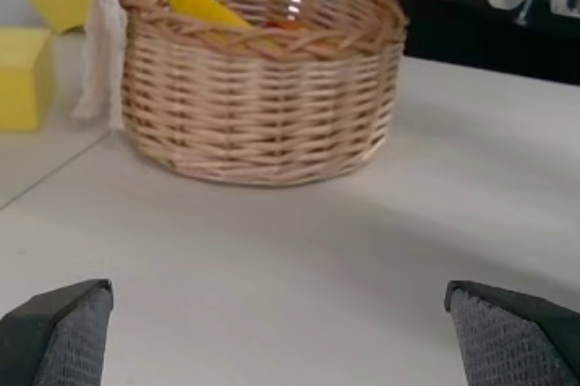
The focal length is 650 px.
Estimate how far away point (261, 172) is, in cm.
41.8
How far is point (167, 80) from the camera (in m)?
0.404
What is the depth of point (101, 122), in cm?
50.6
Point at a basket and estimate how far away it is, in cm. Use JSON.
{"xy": [261, 91], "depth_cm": 39.0}
